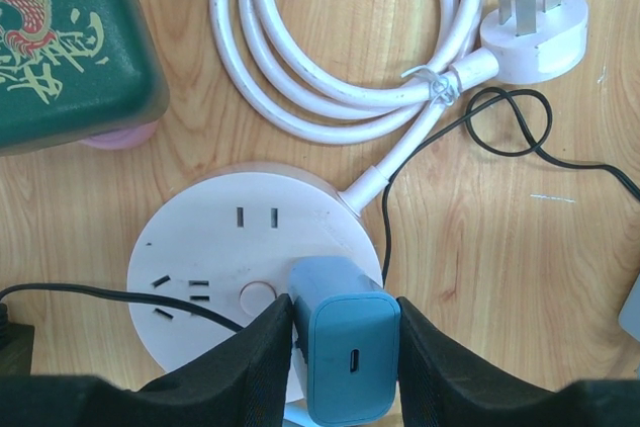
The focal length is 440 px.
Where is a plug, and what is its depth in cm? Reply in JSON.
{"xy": [534, 29], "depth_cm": 15.1}
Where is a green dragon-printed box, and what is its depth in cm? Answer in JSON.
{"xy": [37, 75], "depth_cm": 8.9}
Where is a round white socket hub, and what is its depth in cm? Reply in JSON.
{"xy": [263, 215], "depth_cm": 16.2}
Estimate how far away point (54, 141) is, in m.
0.103
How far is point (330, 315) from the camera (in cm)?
12.2
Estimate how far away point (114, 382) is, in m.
0.210
